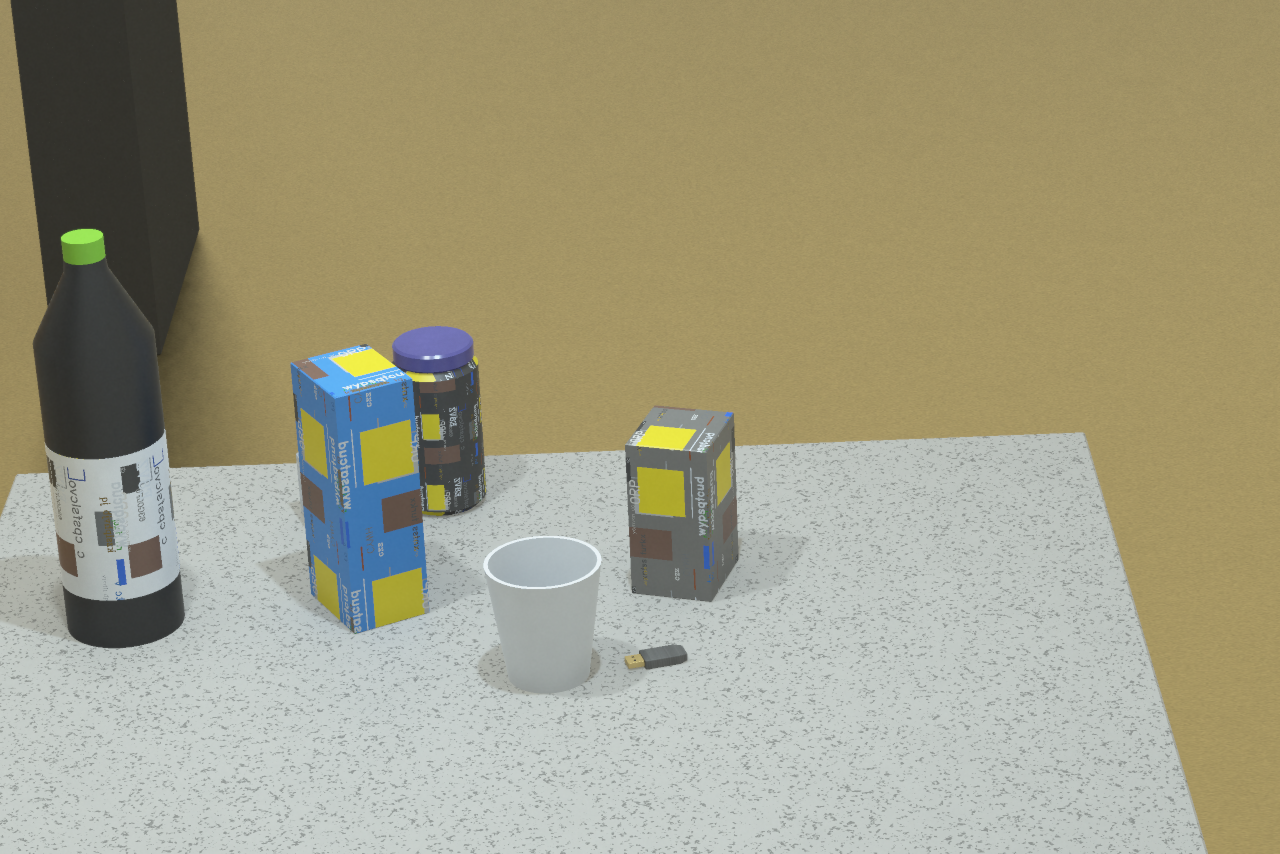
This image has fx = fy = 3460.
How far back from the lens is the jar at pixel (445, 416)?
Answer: 2.7 meters
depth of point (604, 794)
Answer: 2.3 meters
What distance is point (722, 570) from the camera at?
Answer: 2.6 meters
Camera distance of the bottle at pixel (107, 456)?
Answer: 2.5 meters
